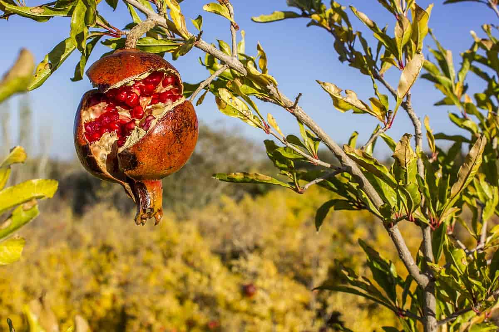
Set the gripper width for the pomegranate at pixel (135, 125): how wide is it?
75 millimetres
Which measures more along its longest side: the pomegranate at pixel (135, 125) or the sunlit leaf at pixel (249, 179)?
the pomegranate
I'd like the real length of the green leaf at pixel (466, 172), please.
62 millimetres
